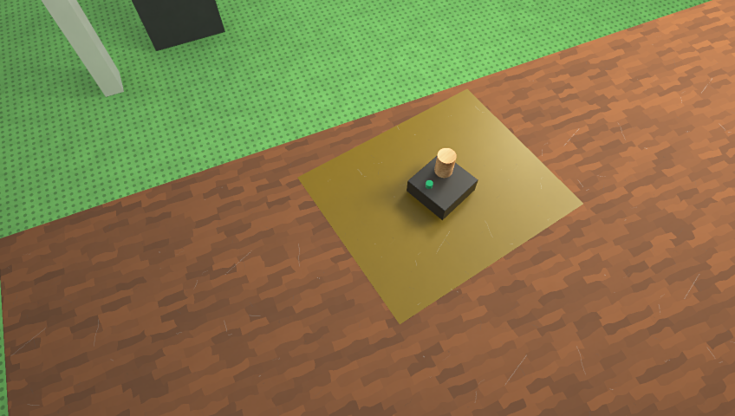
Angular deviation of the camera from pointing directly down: 30°
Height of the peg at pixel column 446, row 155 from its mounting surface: 3.3 cm
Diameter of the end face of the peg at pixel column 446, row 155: 2.4 cm
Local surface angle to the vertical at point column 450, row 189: 90°
